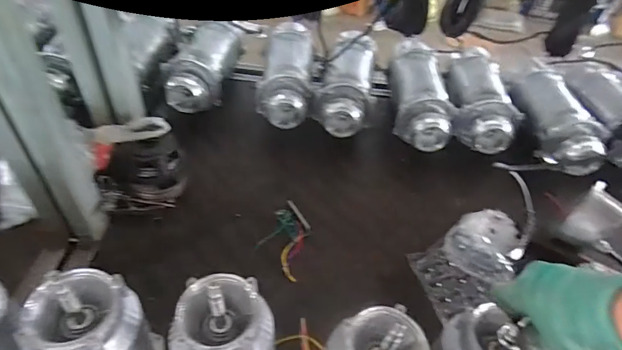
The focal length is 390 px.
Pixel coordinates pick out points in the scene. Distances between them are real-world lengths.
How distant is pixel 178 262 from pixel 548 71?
1.07m

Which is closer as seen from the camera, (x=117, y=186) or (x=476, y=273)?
(x=476, y=273)

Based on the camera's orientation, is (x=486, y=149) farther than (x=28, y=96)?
Yes

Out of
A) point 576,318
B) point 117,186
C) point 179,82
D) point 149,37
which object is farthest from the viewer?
point 149,37

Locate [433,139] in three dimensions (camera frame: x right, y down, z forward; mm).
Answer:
(294, -85, 932)

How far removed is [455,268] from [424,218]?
0.19m

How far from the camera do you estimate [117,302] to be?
441 mm

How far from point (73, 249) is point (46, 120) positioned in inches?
11.07

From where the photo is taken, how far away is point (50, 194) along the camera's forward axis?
0.63 m

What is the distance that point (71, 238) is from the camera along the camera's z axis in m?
0.71

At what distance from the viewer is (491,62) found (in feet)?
3.61

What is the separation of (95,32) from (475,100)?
860mm

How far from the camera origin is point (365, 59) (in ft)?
3.46

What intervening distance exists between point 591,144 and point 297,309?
78.0 centimetres

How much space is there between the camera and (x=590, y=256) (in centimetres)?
76.0

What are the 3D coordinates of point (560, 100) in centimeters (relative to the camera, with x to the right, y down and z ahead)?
(65.0, -19.4, 101.3)

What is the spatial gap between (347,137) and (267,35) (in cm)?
43.1

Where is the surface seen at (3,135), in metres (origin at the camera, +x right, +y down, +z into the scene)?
(-0.430, -0.055, 0.543)

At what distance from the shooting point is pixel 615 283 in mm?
322

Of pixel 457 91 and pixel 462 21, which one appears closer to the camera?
pixel 462 21

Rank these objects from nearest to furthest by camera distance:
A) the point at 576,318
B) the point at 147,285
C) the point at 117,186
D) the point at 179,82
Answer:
the point at 576,318, the point at 147,285, the point at 117,186, the point at 179,82

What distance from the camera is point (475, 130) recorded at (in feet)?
3.13

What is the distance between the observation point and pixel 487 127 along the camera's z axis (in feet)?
3.07
